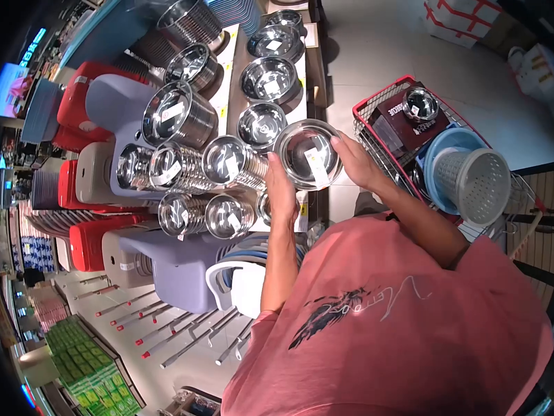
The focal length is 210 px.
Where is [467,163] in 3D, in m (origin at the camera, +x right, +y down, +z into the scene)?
(0.527, -0.130, 0.403)

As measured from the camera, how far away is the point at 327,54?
1.370 meters

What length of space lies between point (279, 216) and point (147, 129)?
44.7 cm

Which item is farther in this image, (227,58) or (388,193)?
(227,58)

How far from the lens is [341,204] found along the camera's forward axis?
4.603 feet

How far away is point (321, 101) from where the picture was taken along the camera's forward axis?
1.293 metres

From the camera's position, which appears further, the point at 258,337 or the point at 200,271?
the point at 200,271

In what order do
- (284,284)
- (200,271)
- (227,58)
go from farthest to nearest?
(200,271) → (227,58) → (284,284)

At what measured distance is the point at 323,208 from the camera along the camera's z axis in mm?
1377

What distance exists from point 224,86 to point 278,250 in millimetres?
549

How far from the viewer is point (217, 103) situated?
1.957 feet

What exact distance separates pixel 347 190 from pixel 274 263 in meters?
1.158

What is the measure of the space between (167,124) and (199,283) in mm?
625

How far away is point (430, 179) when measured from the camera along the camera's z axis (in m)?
0.587

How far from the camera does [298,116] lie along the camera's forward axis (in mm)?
666

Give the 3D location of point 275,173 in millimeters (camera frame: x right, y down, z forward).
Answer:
(-2, -59, 362)

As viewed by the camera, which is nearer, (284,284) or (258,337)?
(258,337)

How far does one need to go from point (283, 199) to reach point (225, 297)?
63.7cm

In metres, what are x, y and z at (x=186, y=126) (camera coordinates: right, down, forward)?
(-0.231, -0.206, 0.475)

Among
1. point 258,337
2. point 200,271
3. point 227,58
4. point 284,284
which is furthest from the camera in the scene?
point 200,271

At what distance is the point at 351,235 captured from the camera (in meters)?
0.389

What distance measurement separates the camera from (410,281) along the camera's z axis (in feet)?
0.657

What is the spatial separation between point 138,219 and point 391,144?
1.516m
